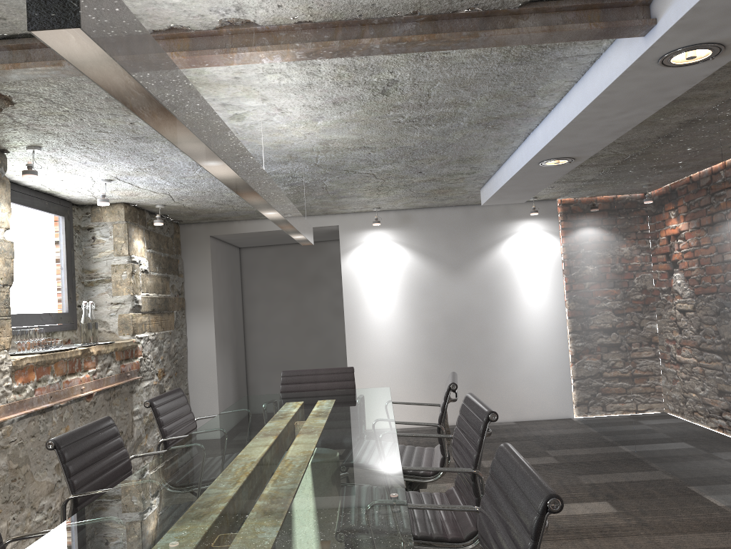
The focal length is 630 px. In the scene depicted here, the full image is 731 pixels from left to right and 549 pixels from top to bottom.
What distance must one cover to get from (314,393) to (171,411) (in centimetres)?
92

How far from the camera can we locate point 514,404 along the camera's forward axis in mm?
6189

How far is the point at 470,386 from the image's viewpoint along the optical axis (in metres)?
6.20

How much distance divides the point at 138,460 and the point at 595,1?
434 cm

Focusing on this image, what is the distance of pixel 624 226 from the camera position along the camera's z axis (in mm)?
4630

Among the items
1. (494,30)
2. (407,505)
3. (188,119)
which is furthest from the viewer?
(494,30)

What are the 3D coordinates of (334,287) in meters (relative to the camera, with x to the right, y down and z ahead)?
(-0.37, 0.15, 7.64)

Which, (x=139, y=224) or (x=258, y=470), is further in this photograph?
(x=139, y=224)

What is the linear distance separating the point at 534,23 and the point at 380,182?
2801 millimetres

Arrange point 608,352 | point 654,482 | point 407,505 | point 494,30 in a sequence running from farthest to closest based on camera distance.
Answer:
point 608,352, point 654,482, point 494,30, point 407,505

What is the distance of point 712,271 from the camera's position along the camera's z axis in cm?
347

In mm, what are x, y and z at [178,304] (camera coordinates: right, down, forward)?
(-1785, 290, 6052)

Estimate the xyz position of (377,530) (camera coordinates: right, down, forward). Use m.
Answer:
(0.03, 0.59, 1.46)

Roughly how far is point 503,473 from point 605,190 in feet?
12.8

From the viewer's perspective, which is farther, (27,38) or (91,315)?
(91,315)

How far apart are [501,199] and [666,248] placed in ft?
4.78

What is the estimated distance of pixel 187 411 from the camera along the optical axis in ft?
11.3

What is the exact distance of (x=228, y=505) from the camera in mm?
1721

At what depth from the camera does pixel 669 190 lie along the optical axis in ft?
12.8

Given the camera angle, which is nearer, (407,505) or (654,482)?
(407,505)

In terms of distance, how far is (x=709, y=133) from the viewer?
134 inches

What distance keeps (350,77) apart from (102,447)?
1.76m

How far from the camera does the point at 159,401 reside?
10.4 feet
